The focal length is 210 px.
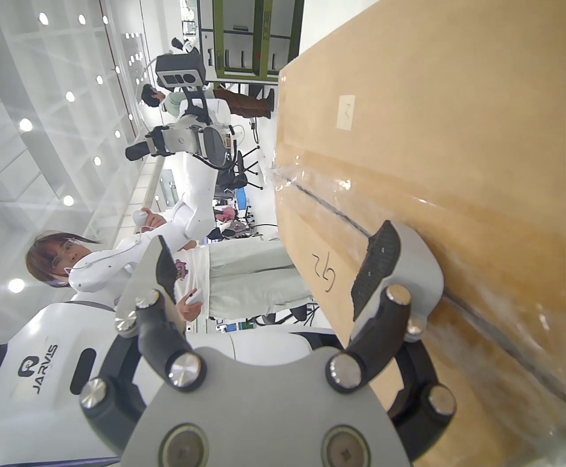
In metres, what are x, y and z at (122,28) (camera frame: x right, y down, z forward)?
(-3.441, -4.437, 4.336)

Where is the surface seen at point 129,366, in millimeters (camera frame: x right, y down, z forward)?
(-49, 47, 67)

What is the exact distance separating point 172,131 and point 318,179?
0.28 metres

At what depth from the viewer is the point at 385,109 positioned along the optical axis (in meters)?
0.10

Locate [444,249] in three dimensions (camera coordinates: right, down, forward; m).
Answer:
(0.072, 0.010, 0.085)

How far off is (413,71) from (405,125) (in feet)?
0.07

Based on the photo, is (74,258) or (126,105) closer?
(74,258)

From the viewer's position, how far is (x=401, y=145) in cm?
9.8

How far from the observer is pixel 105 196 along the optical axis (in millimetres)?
4816

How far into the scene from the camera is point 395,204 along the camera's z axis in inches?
4.18

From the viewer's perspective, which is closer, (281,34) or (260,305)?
(260,305)

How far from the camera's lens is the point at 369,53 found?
0.10 metres

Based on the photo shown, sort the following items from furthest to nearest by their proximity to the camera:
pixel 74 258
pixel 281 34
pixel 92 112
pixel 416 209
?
pixel 92 112 → pixel 281 34 → pixel 74 258 → pixel 416 209

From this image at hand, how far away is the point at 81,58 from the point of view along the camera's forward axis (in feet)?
13.12

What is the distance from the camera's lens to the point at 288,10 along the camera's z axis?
138.0 cm

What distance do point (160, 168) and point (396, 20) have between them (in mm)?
6635

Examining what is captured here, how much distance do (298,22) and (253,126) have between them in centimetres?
214.2

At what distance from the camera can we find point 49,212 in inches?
138.10

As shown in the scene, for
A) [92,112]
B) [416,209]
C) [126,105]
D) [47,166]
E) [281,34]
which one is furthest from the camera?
[126,105]

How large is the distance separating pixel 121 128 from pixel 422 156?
711.3 cm

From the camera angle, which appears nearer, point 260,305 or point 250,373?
point 250,373

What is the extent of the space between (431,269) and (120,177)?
664.9 centimetres

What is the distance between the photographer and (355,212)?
13.8 centimetres
